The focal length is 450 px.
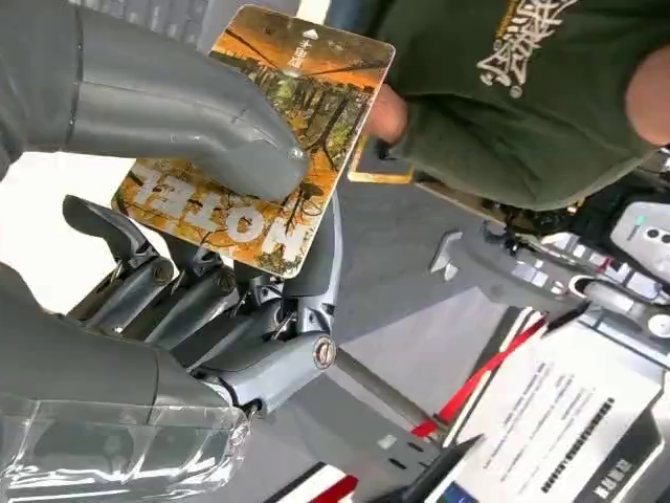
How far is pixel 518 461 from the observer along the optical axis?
7153mm

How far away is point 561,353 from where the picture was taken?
6820 millimetres

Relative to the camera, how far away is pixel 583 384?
6.701 m

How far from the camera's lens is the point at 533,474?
707.2 centimetres

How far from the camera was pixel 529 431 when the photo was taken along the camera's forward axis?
706.1 cm

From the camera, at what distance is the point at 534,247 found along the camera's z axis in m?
2.041

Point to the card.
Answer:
(315, 103)

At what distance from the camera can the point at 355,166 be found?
2.152 metres

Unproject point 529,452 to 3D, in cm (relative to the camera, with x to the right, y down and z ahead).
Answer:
(292.9, 304.9, 706.9)

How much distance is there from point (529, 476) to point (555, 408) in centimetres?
118.2

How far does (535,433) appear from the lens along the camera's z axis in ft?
22.995

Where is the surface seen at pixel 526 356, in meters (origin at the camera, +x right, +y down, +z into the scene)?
(2.854, 1.586, 7.033)
